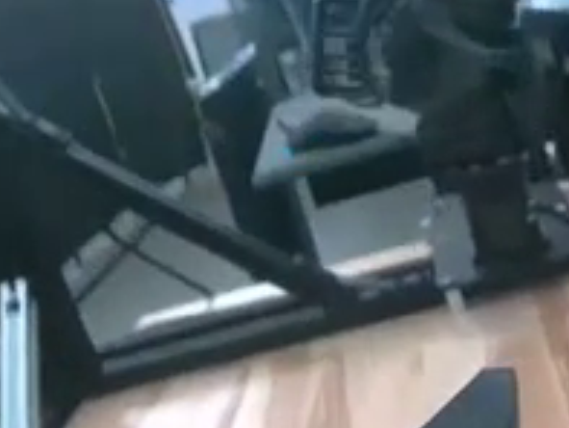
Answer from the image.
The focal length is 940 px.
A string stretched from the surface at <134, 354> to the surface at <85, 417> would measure 68 mm.
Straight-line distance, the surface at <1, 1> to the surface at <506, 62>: 3641 mm.
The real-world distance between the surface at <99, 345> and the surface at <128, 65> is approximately 3413 mm.
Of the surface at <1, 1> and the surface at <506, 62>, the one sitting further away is the surface at <1, 1>.
